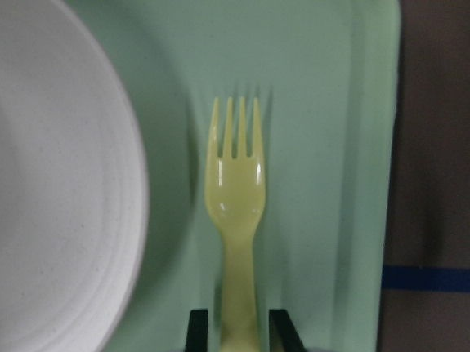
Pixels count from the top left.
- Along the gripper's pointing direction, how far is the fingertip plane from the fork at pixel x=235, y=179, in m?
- 0.011 metres
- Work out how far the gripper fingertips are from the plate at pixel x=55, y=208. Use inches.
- 3.9 inches
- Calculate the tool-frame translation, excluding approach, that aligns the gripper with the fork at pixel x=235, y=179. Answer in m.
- left 0.001 metres, then up 0.065 metres
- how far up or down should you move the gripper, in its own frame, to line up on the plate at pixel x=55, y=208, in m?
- up 0.051 metres
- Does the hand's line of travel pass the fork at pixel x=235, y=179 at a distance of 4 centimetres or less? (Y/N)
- N
